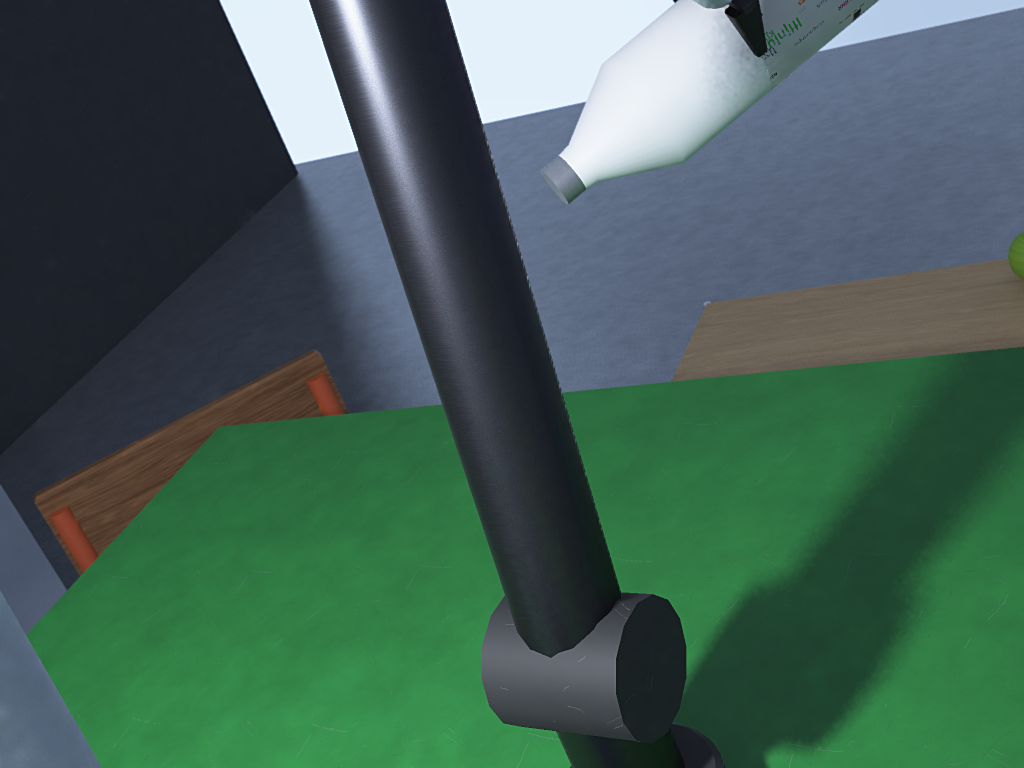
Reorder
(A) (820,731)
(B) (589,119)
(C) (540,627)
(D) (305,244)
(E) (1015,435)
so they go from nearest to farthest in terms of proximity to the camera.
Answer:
(C) (540,627), (A) (820,731), (B) (589,119), (E) (1015,435), (D) (305,244)

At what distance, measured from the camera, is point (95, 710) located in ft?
3.78

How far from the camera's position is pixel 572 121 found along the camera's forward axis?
17.176 feet

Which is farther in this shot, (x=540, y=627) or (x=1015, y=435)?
(x=1015, y=435)

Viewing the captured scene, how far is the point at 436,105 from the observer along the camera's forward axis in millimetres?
639

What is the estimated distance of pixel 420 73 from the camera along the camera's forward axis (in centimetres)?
63.2

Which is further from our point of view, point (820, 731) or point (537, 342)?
point (820, 731)

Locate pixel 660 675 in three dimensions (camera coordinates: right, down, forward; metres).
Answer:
(0.081, 0.159, 0.758)

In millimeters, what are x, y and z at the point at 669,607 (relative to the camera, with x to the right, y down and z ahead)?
(87, 124, 769)

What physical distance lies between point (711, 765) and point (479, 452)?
252mm

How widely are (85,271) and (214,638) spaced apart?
3843mm

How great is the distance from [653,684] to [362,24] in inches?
14.82

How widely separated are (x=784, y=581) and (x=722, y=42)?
0.37 meters

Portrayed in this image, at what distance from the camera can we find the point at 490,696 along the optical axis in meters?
0.77

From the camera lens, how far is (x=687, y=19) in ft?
3.02

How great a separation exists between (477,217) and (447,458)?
0.67 metres

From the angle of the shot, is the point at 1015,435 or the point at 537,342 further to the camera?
the point at 1015,435

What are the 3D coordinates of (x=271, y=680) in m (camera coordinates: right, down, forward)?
(-0.190, 0.234, 1.101)

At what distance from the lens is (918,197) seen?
3.65m

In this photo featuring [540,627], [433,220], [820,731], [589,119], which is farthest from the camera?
[589,119]

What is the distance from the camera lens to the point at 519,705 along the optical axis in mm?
760

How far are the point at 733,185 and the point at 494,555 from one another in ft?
11.63

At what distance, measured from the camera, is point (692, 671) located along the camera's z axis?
937 millimetres
